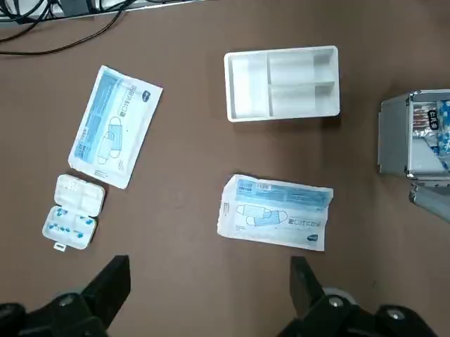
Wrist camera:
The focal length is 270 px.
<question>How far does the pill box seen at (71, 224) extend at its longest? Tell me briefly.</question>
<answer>About 0.174 m.</answer>
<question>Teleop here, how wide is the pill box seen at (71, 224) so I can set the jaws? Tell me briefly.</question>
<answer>About 0.109 m, judging by the image.</answer>
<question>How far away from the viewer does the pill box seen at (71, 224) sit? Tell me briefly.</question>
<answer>I'd estimate 0.628 m.</answer>
